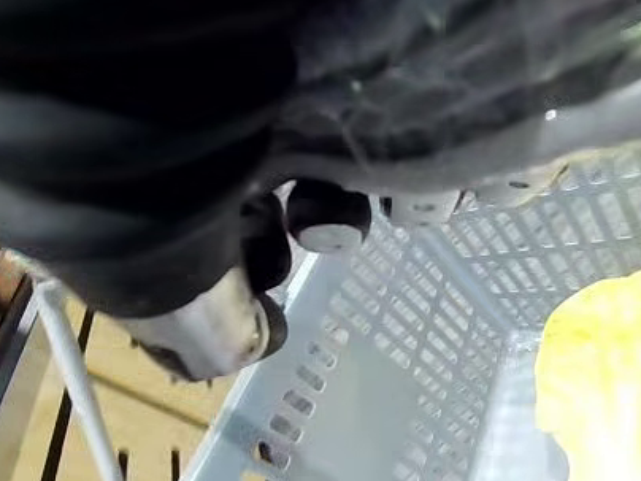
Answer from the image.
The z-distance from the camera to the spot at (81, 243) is 6 centimetres.
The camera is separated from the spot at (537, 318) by 32 centimetres.
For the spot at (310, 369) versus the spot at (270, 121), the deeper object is the spot at (310, 369).
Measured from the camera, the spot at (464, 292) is 31 centimetres away.
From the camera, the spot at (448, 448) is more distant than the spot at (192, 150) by 23 centimetres.
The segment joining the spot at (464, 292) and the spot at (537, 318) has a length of 6 centimetres.
